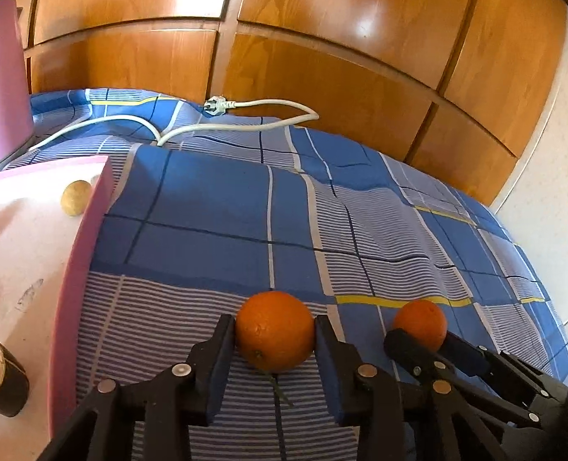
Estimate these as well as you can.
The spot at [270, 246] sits 18.8 cm from the camera.
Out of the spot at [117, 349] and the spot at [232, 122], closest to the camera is the spot at [117, 349].
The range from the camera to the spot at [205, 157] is 22.9 cm.
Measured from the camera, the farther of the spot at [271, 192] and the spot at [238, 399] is the spot at [271, 192].
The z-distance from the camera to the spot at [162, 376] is 6.5 cm.
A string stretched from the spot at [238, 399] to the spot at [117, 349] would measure 6.6 cm.
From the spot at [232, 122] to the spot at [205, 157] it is 12.8 cm.
